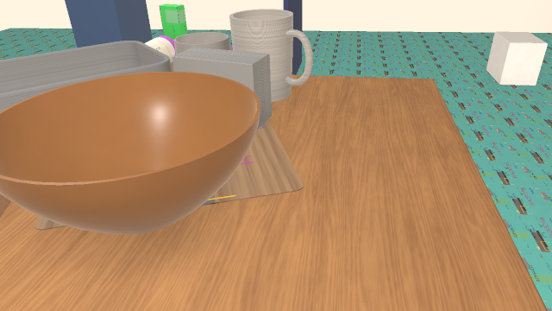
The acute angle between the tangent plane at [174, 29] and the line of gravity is 0 deg.
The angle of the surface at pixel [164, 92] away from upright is 21 deg.
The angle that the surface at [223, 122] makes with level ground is 56 deg.
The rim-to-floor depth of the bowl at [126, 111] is 3 inches.
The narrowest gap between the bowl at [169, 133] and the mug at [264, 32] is 6 inches.
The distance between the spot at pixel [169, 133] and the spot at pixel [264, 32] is 8 inches.
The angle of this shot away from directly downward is 61 deg.
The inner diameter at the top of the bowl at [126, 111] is 9 inches.
